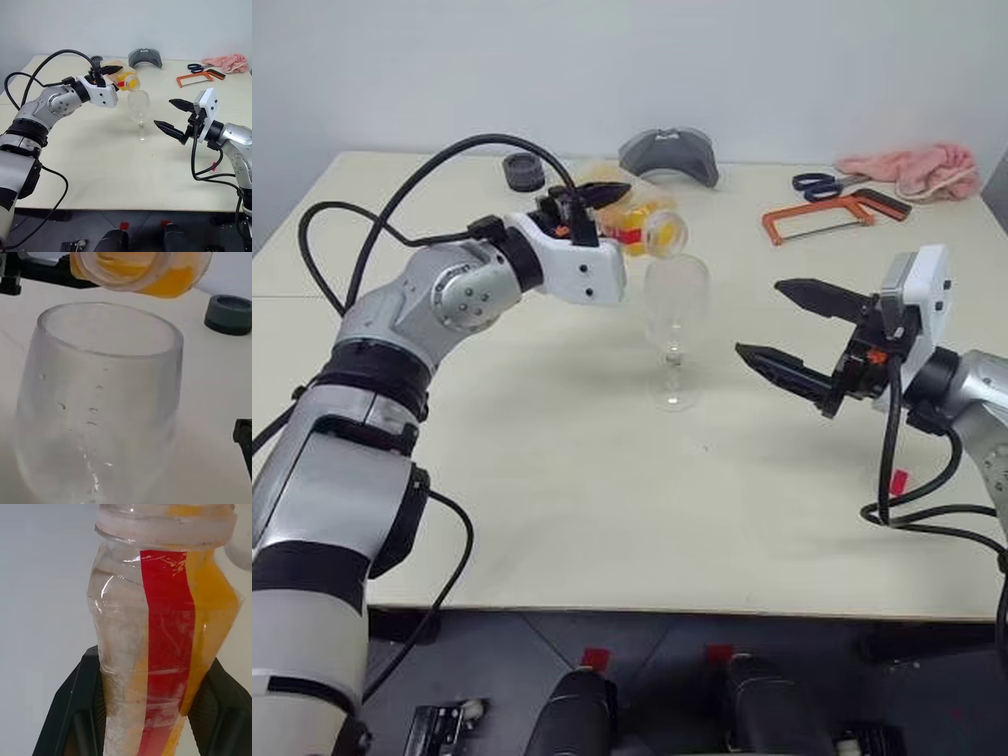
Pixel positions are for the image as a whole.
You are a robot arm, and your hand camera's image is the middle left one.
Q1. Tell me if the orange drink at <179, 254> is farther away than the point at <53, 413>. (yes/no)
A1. yes

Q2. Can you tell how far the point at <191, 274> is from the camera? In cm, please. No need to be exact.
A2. 23cm or so.

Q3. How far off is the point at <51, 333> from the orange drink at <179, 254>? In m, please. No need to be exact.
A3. Just about 0.07m.

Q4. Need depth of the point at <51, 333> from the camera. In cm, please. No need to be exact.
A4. 18cm.

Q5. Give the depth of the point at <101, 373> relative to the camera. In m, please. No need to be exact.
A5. That's 0.17m.

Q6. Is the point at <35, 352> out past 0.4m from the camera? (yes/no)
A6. no

